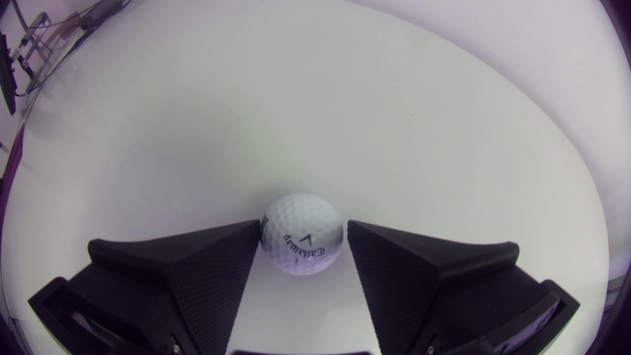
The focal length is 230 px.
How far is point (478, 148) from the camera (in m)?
0.160
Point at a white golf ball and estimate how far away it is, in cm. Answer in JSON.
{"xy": [301, 226], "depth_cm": 11.5}
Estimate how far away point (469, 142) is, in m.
0.163
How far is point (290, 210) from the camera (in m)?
0.120
